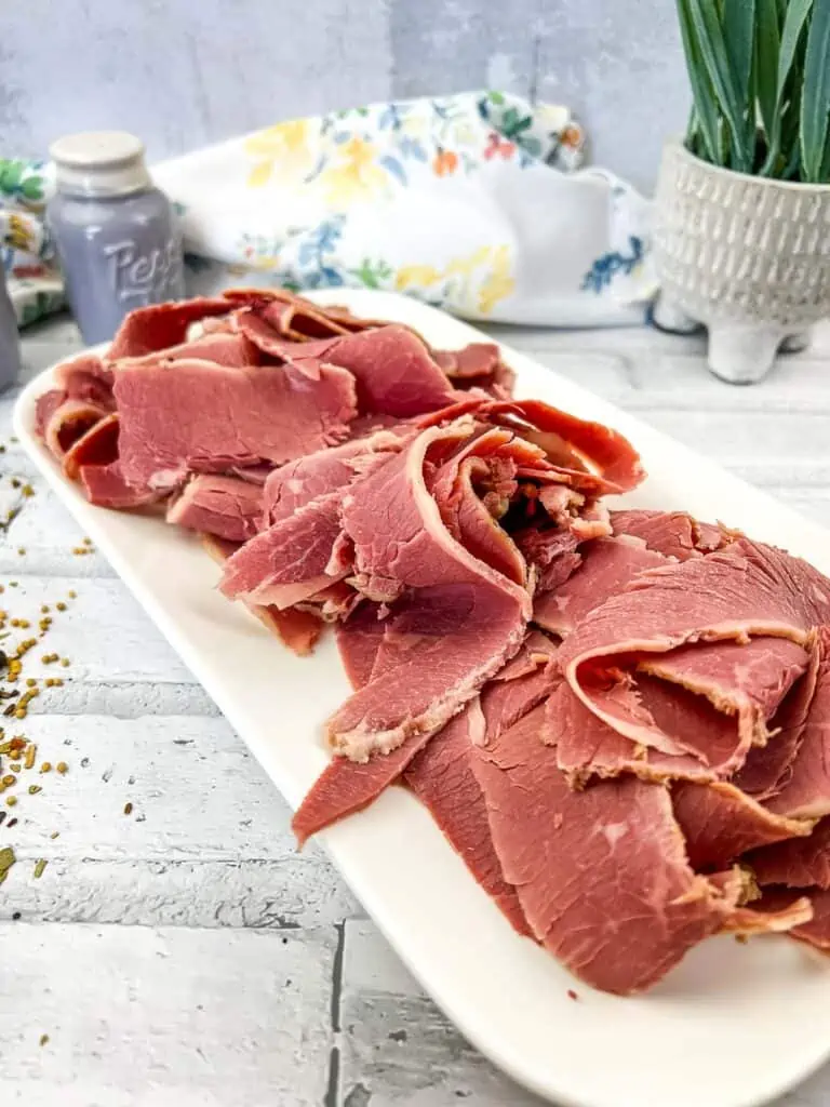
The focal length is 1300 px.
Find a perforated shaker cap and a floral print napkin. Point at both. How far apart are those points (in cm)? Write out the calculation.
Perforated shaker cap: pixel (99, 163), depth ≈ 56.6 cm
Floral print napkin: pixel (419, 212), depth ≈ 64.1 cm
Difference in the image plane ≈ 14.0 cm
Depth difference = 64.1 - 56.6 = 7.5 cm
Total distance = √(difference in the image plane² + depth difference²) = √(14.0² + 7.5²) = 15.9 cm
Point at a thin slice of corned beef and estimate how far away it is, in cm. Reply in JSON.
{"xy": [422, 616], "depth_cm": 42.7}
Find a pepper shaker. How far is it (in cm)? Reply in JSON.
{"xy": [111, 230], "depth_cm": 58.7}
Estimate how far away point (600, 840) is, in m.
0.365
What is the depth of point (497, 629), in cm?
41.4
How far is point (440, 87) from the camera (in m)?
0.658
